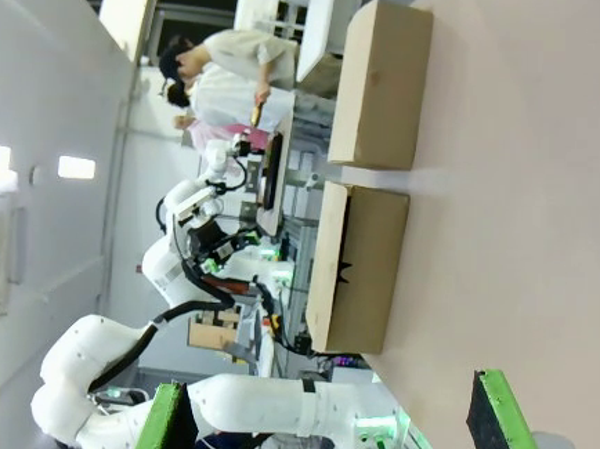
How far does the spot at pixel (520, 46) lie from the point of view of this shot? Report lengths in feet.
1.5 ft.
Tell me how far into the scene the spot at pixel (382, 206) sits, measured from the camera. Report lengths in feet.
2.3 ft.
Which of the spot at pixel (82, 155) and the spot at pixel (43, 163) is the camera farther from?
The spot at pixel (82, 155).
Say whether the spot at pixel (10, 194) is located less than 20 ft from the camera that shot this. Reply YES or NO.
YES.
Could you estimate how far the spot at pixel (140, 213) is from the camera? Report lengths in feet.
19.0 ft.
